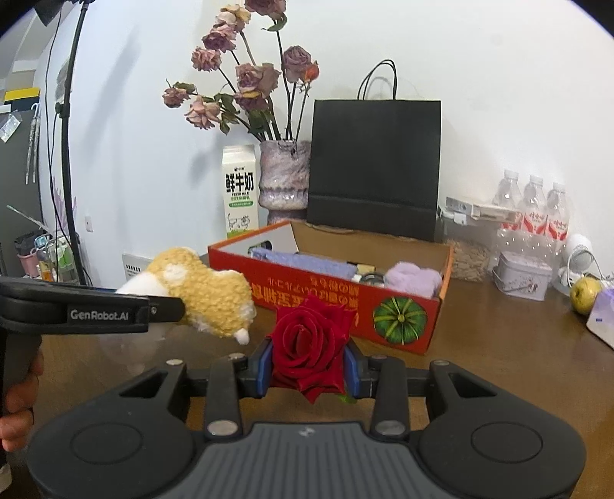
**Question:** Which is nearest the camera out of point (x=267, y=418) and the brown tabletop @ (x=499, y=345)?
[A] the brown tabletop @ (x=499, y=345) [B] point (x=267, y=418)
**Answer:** B

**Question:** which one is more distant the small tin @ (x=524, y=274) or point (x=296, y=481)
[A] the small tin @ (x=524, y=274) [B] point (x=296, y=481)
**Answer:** A

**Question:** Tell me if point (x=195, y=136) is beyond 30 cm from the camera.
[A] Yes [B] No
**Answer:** A

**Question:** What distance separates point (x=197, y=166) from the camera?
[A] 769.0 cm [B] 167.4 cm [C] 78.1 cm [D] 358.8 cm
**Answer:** C

